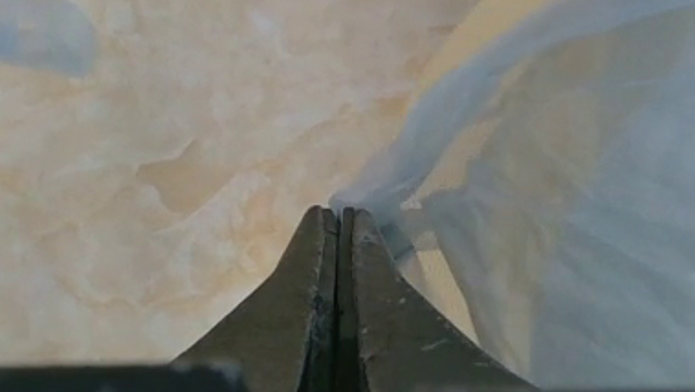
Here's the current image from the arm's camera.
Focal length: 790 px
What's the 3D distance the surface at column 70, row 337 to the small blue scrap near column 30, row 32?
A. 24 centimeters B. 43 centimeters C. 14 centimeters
C.
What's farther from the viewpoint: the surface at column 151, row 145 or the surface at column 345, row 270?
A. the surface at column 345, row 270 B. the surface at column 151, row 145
B.
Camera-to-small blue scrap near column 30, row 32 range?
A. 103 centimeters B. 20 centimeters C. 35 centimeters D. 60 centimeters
C.
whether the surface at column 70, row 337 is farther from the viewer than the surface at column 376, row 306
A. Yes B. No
A.
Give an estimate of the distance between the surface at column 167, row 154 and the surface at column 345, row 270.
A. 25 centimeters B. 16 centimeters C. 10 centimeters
A.
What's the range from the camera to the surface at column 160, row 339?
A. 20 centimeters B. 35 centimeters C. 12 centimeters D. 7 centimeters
B.
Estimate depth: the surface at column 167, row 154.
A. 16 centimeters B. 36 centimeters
B.
